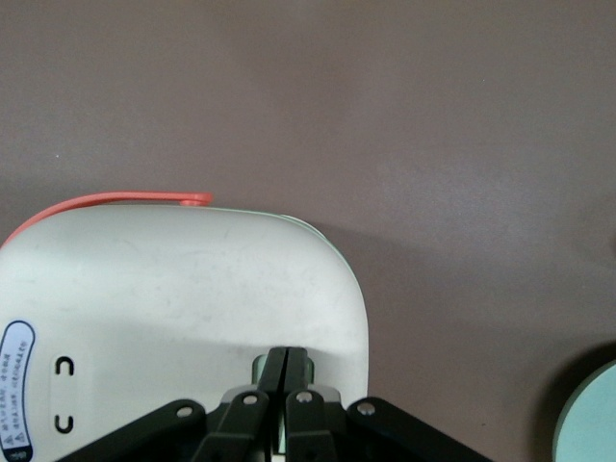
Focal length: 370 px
So how far away from us is the surface at (14, 76) in this picture in cm? Digits only. 32.9
So how far away from us is the surface at (514, 201) in this picture in cm? Digits only. 33.4
So how far away from us is the surface at (383, 100) in this picture in cm? Digits only. 32.9
So how far away from us is the surface at (131, 305) in this picture in cm? Digits only. 15.4
So how far away from us is the surface at (508, 39) in this picture in cm? Digits only. 32.7
So how far away from us is the surface at (222, 387) in this picture in cm? Digits only. 15.7
